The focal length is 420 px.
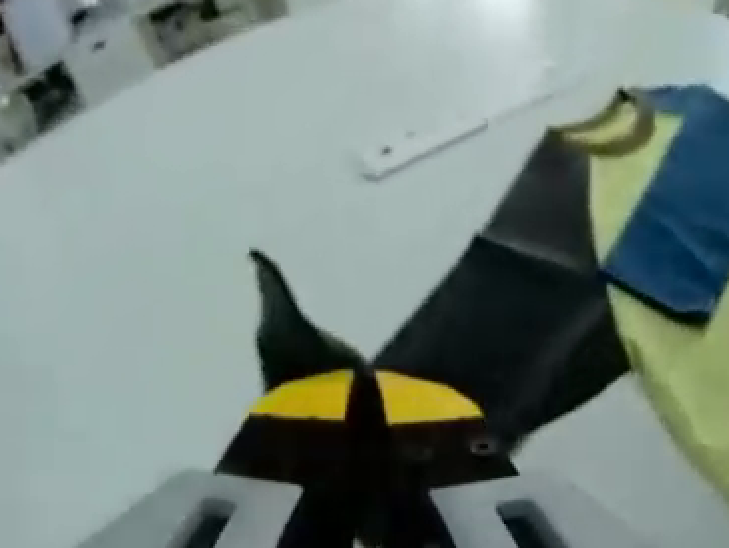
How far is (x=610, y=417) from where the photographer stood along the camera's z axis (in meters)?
0.194

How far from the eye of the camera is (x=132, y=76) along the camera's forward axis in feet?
5.450

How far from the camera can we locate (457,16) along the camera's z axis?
0.564 meters

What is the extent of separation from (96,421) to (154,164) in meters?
0.326

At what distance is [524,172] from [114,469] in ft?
1.238

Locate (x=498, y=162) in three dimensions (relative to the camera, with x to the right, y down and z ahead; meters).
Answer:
(0.114, -0.091, 0.336)

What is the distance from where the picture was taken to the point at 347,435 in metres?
0.086

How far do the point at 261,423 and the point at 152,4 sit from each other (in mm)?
2128

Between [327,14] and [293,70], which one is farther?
[327,14]

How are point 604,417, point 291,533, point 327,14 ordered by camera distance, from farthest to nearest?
point 327,14, point 604,417, point 291,533

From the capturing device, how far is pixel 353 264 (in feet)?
0.993

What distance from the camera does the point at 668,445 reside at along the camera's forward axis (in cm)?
17.1

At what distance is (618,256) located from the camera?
0.807 feet

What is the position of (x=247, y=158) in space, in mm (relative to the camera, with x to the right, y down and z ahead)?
(-122, -118, 419)

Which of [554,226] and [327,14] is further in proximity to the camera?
[327,14]

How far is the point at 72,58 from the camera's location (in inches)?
56.69

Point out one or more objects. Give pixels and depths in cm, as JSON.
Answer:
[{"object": "black sleeve", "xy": [504, 305], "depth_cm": 25.0}, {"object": "strip", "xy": [435, 140], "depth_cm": 37.0}]

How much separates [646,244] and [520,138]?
15.7cm
